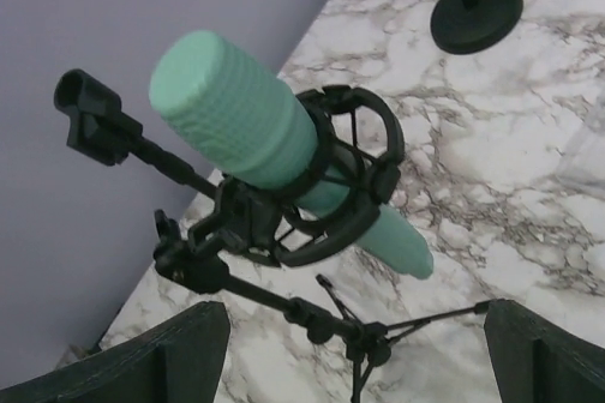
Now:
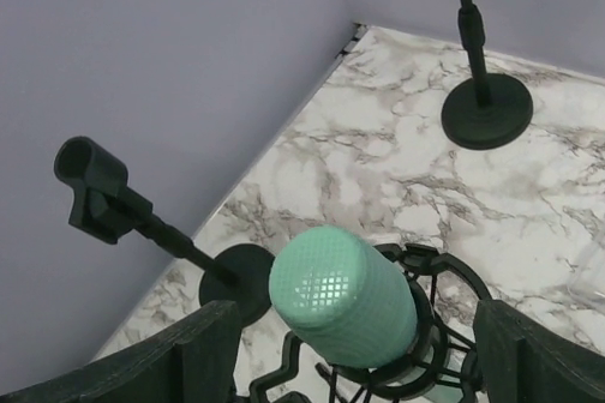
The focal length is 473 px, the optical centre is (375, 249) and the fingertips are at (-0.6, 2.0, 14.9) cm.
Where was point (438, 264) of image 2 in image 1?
[351, 98]
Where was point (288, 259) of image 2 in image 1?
[169, 60]
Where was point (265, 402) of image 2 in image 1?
[201, 242]
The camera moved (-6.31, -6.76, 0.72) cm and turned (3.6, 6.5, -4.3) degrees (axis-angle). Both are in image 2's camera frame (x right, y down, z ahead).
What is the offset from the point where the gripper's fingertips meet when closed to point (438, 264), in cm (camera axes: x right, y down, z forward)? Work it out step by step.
In image 1: (351, 98)
Lens distortion: small
Corrected for the turn = (351, 98) rotated by (-3.6, -6.5, 4.3) degrees = (308, 125)
Shift in y = 125 − 264 = -139 px
Pixels from centre = 125 − 249 = -124 px
Depth = (focal length × move down − pixels from centre × move ahead) ÷ shift = (473 × (-6.76) − (-124) × 0.72) ÷ (-139) = (-3197.48 − (-89.28)) ÷ (-139) = -3108.2 ÷ (-139) = 22.4 cm
Right of the camera = (x − centre x) × depth ÷ focal length = (438 − 375) × 22.4 ÷ 473 = 3.0 cm
Down from the camera = (y − centre y) × depth ÷ focal length = (264 − 249) × 22.4 ÷ 473 = 0.7 cm
From the fingertips = (right, down, depth) − fingertips = (3.0, 0.7, 22.4) − (-0.6, 2.0, 14.9) = (3.6, -1.3, 7.5) cm
If I closed now, would that point be between the fingertips? no
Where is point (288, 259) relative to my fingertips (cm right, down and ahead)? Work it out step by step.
In image 1: (169, 60)
Lens distortion: small
Corrected for the turn = (169, 60) rotated by (-3.6, -6.5, 4.3) degrees = (122, 67)
Shift in y = 67 − 259 = -192 px
Pixels from centre = 67 − 249 = -182 px
Depth = (focal length × move down − pixels from centre × move ahead) ÷ shift = (473 × (-6.76) − (-182) × 0.72) ÷ (-192) = (-3197.48 − (-131.04)) ÷ (-192) = -3066.44 ÷ (-192) = 16.0 cm
Right of the camera = (x − centre x) × depth ÷ focal length = (288 − 375) × 16.0 ÷ 473 = -2.9 cm
Down from the camera = (y − centre y) × depth ÷ focal length = (259 − 249) × 16.0 ÷ 473 = 0.3 cm
From the fingertips = (right, down, depth) − fingertips = (-2.9, 0.3, 16.0) − (-0.6, 2.0, 14.9) = (-2.3, -1.7, 1.1) cm
If I closed now, would that point be between the fingertips? no
